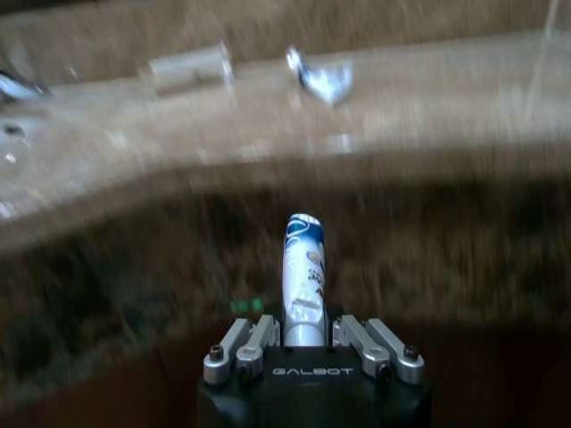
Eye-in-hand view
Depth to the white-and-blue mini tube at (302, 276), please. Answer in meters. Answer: Approximately 0.220 m
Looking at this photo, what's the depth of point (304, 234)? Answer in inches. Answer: Approximately 9.8 in
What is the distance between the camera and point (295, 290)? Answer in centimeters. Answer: Approximately 21.1 cm
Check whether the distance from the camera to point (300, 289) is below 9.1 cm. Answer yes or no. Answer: No
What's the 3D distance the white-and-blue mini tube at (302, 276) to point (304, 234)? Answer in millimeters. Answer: Approximately 38 mm
